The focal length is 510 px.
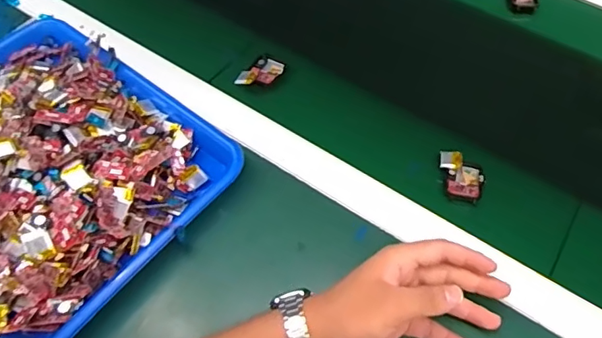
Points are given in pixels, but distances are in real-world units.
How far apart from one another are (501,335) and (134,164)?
1.139 feet

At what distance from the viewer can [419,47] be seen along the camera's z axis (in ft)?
2.598

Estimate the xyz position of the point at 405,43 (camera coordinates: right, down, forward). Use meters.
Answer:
(0.167, -0.201, 0.785)

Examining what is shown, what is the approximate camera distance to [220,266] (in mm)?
480

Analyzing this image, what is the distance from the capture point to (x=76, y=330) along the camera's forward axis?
1.425ft

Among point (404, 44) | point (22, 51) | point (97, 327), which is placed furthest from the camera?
point (404, 44)

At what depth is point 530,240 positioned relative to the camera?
46.6cm

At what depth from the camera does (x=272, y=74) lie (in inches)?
22.76

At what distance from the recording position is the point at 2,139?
47.7 centimetres

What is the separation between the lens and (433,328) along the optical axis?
419 mm

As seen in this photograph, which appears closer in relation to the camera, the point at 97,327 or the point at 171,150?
the point at 97,327

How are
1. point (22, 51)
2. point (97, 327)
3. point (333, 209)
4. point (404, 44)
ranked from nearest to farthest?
point (97, 327) → point (333, 209) → point (22, 51) → point (404, 44)

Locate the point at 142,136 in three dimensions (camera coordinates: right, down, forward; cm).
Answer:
(-15.2, -3.4, 51.9)

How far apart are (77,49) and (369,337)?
434 mm

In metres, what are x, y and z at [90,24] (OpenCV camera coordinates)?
(-0.255, -0.180, 0.643)

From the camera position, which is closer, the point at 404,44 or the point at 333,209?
the point at 333,209

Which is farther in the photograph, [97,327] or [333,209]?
[333,209]

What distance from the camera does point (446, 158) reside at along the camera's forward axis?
502 mm

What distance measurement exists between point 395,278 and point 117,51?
1.240ft

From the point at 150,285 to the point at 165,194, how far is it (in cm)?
8.3

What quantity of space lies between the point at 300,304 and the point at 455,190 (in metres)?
0.193

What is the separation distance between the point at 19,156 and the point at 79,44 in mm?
163

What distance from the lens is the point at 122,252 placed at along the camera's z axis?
0.474 metres
